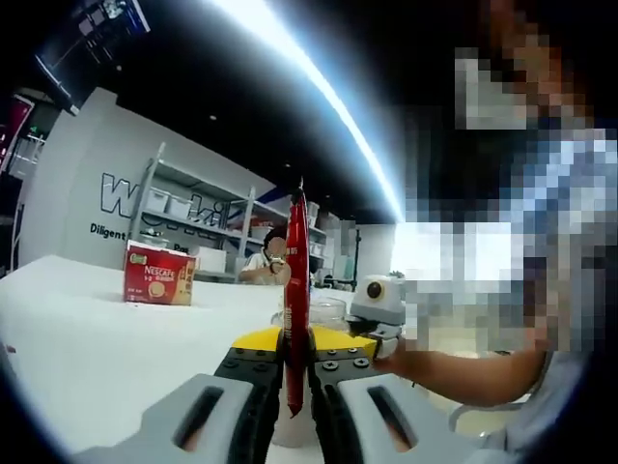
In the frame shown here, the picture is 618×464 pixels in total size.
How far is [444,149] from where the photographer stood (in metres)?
2.28

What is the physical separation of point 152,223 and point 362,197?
4203mm

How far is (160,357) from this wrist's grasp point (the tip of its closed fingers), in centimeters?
30.6

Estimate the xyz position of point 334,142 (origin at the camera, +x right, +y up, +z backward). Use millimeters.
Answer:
(487, 1353, -2783)

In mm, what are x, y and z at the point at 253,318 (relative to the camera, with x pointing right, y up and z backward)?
(-163, -285, -639)

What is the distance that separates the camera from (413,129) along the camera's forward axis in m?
2.15

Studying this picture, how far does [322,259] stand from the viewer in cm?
477.0

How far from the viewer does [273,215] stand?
3531 millimetres

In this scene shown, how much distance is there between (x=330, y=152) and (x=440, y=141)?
173.9 centimetres

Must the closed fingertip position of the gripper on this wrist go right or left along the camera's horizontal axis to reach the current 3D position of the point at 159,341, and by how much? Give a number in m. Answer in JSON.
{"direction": "left", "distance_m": 0.277}

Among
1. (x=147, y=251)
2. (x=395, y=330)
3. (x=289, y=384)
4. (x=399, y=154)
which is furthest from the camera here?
(x=399, y=154)

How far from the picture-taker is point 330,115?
7.336 feet

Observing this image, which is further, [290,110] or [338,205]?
[338,205]

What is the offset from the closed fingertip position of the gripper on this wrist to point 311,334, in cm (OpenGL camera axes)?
(0.8, -0.1, 2.9)

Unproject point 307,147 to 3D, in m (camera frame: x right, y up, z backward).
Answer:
(0.091, 1.338, -2.957)

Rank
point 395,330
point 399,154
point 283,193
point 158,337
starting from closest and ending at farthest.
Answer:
point 395,330, point 158,337, point 399,154, point 283,193

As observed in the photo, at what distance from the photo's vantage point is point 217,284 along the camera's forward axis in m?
1.27

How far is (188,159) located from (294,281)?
320.1 centimetres

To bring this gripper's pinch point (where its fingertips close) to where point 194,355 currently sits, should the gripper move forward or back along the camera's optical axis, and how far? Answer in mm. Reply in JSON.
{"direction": "forward", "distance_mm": 165}

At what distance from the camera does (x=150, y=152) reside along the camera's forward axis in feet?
6.70

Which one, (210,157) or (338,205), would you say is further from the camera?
(338,205)

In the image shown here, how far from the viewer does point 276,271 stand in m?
1.75

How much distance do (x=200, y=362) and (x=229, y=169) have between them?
3405 millimetres

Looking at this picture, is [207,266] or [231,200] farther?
[231,200]

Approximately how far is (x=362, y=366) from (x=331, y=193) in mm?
4591

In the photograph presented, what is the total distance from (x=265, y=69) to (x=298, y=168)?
212.6cm

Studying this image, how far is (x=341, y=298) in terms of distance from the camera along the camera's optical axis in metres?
1.48
